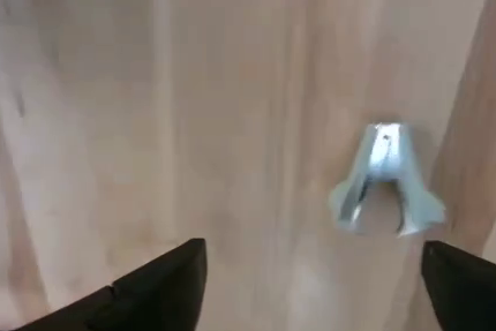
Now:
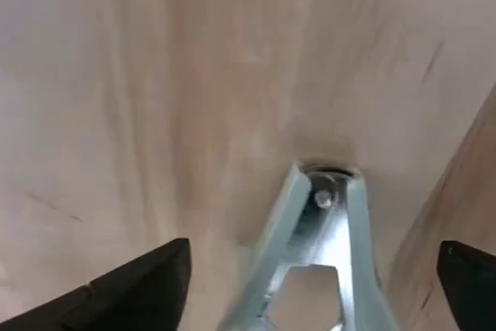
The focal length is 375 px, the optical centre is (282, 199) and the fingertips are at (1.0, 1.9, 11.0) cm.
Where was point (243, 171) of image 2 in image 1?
[338, 135]
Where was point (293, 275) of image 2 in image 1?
[371, 190]
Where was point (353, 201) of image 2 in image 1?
[402, 136]
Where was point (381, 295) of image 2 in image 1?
[428, 193]
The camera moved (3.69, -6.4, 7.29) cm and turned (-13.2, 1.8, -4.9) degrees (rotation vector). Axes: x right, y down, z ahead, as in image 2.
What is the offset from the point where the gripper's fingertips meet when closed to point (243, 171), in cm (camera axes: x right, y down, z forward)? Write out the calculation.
In image 1: (338, 135)
Lens distortion: small
Corrected for the turn = (338, 135) rotated by (13.2, -1.8, 4.9) degrees = (339, 46)
Disparity in y = 46 − 171 = -125 px
Pixels from centre = 46 − 199 = -153 px
Depth = (focal length × move down − pixels from centre × move ahead) / disparity = (375 × (-6.4) − (-153) × 7.29) / (-125) = (-2400 − (-1115.37)) / (-125) = -1284.63 / (-125) = 10.3 cm
Right of the camera = (x − centre x) × depth / focal length = (243 − 282) × 10.3 / 375 = -1.1 cm
Down from the camera = (y − centre y) × depth / focal length = (171 − 199) × 10.3 / 375 = -0.8 cm
From the fingertips = (right, down, depth) − fingertips = (-1.1, -0.8, 10.3) − (1.0, 1.9, 11.0) = (-2.1, -2.7, -0.7) cm
Between the fingers? no
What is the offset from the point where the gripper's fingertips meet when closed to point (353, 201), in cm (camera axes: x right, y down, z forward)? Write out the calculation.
In image 1: (402, 136)
Lens distortion: small
Corrected for the turn = (402, 136) rotated by (13.2, -1.8, 4.9) degrees = (405, 54)
Disparity in y = 54 − 201 = -147 px
Pixels from centre = 54 − 199 = -145 px
Depth = (focal length × move down − pixels from centre × move ahead) / disparity = (375 × (-6.4) − (-145) × 7.29) / (-147) = (-2400 − (-1057.05)) / (-147) = -1342.95 / (-147) = 9.1 cm
Right of the camera = (x − centre x) × depth / focal length = (353 − 282) × 9.1 / 375 = 1.7 cm
Down from the camera = (y − centre y) × depth / focal length = (201 − 199) × 9.1 / 375 = 0.0 cm
From the fingertips = (right, down, depth) − fingertips = (1.7, 0.0, 9.1) − (1.0, 1.9, 11.0) = (0.7, -1.9, -1.9) cm
Between the fingers? no
